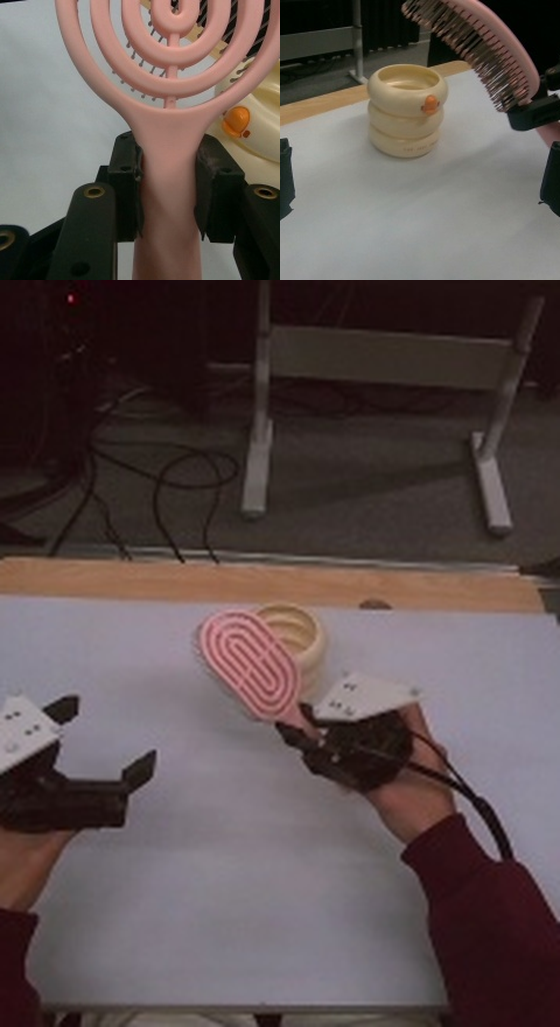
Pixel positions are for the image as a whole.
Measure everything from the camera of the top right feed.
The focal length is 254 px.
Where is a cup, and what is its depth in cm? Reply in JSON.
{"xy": [408, 111], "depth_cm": 29.5}
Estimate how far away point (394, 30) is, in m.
2.36
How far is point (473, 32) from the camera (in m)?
0.15
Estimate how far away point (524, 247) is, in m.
0.25
